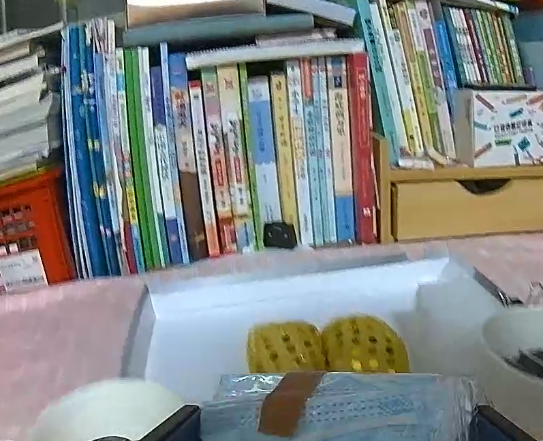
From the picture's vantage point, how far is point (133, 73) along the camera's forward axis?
0.538m

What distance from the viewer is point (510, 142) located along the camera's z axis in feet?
1.892

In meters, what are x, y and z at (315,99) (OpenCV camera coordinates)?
(0.048, -0.142, 0.582)

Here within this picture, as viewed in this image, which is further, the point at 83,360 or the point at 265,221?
the point at 265,221

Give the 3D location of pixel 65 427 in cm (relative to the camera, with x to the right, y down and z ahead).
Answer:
(-9.3, 8.6, 19.5)

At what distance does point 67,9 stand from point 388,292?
0.697 meters

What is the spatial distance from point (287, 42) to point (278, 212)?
20.5 centimetres

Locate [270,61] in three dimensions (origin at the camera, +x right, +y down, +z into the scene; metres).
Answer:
(-0.004, -0.185, 0.574)

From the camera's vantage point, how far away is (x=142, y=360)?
1.205 ft

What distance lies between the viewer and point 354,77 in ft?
1.804

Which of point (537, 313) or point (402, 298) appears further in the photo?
point (402, 298)

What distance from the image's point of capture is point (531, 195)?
0.580 metres

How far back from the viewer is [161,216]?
589 millimetres

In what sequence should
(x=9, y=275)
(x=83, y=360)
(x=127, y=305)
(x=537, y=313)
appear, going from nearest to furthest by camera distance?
1. (x=537, y=313)
2. (x=83, y=360)
3. (x=127, y=305)
4. (x=9, y=275)

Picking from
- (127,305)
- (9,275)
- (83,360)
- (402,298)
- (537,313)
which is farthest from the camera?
(9,275)

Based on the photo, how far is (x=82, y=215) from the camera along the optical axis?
554 mm

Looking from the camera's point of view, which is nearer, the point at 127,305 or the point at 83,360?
the point at 83,360

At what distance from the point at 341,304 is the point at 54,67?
0.391 meters

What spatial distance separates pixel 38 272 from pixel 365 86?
0.420 meters

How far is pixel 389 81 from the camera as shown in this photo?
60.8 centimetres

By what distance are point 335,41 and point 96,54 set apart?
0.261 meters

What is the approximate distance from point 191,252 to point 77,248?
138mm

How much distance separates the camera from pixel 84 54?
1.642 ft
